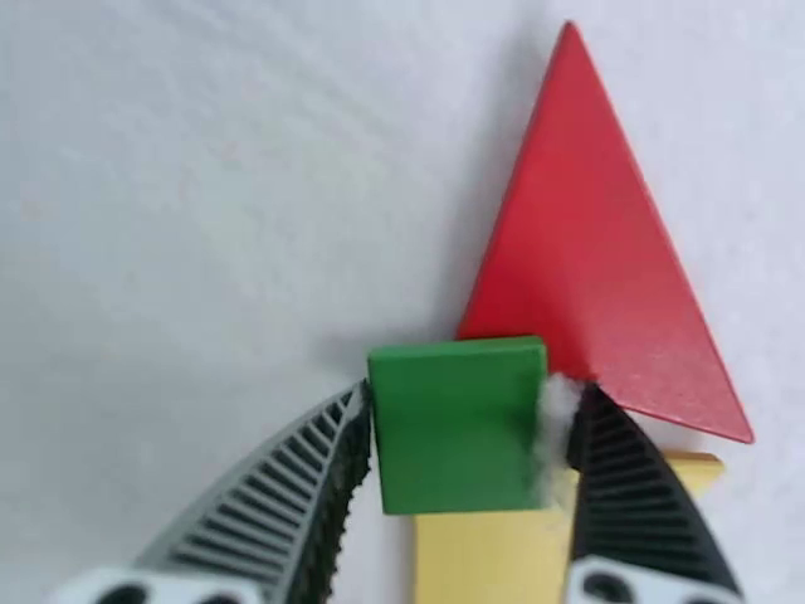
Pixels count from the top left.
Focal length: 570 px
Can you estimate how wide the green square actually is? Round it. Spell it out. Three centimetres
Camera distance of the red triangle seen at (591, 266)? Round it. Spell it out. Twelve centimetres
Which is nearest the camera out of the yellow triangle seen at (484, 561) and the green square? The green square
